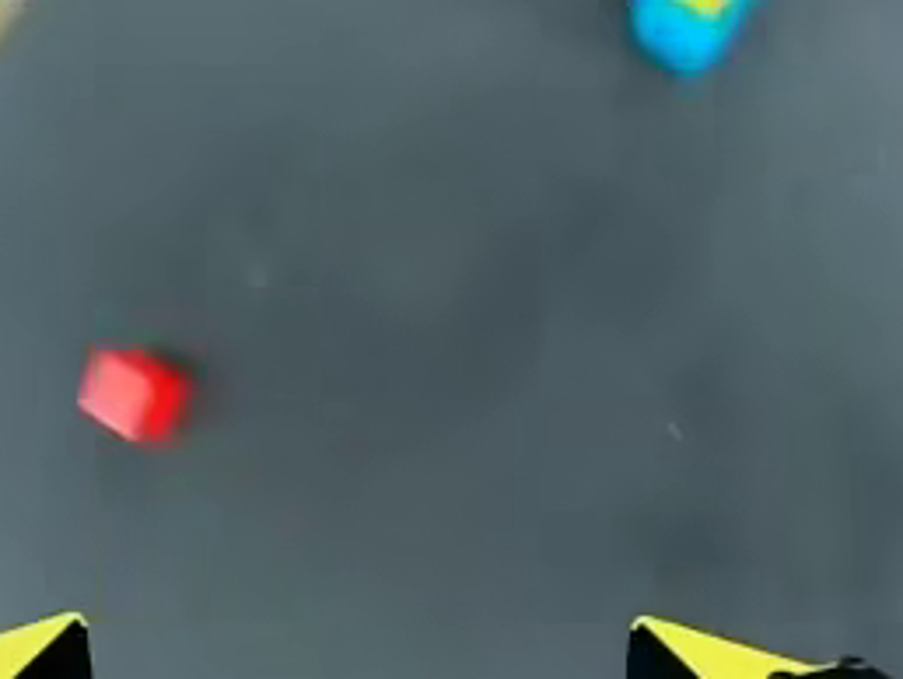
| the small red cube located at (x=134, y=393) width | 4.6 cm |
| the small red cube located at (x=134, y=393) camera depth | 31.0 cm |
